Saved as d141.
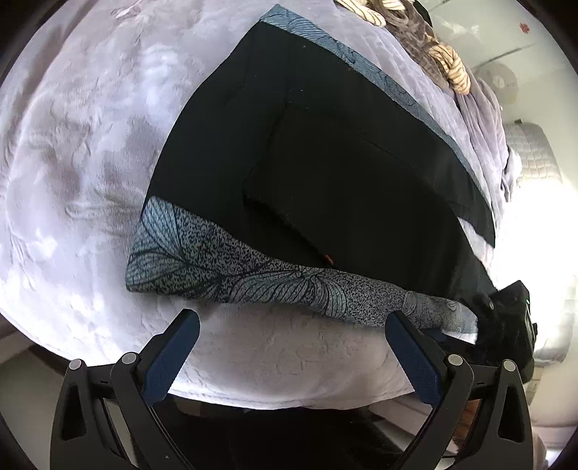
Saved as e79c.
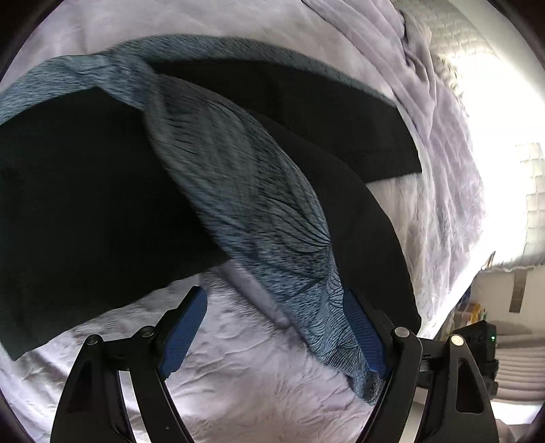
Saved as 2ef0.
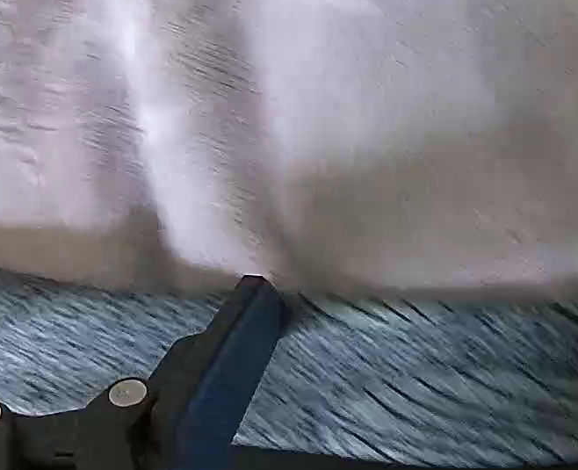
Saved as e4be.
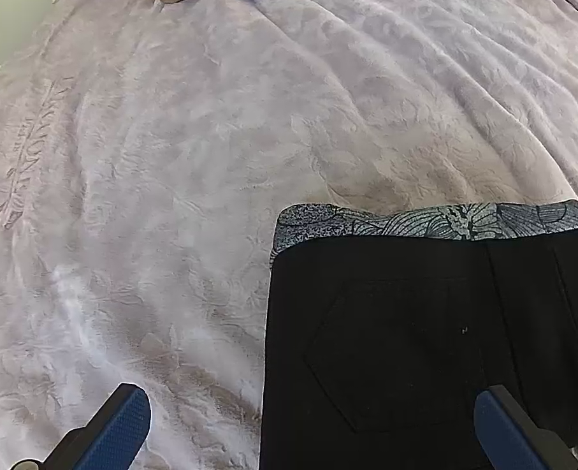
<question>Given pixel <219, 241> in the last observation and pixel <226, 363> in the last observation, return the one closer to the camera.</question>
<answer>Pixel <226, 363> in the last observation</answer>
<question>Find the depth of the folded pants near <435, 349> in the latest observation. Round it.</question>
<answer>0.22m</answer>
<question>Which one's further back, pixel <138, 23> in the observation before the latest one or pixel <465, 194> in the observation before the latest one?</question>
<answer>Pixel <138, 23> in the observation before the latest one</answer>
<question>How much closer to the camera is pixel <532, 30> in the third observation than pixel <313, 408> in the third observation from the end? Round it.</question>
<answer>0.04m</answer>
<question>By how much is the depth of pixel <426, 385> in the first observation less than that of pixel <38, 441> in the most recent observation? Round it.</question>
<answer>0.20m</answer>
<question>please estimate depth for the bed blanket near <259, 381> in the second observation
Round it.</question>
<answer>0.11m</answer>
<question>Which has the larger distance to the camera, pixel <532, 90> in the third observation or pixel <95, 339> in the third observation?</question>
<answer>Pixel <95, 339> in the third observation</answer>
